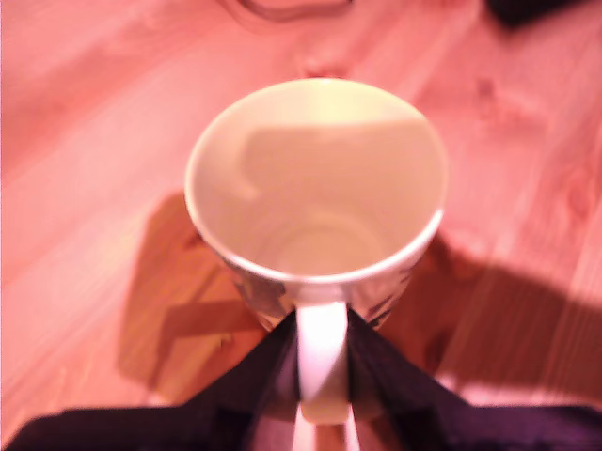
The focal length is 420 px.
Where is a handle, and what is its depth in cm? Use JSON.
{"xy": [321, 304], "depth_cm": 12.1}
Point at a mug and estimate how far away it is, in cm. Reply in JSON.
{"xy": [316, 178], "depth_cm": 18.6}
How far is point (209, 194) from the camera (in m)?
0.14
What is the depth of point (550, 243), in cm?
26.0
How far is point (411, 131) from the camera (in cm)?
14.7
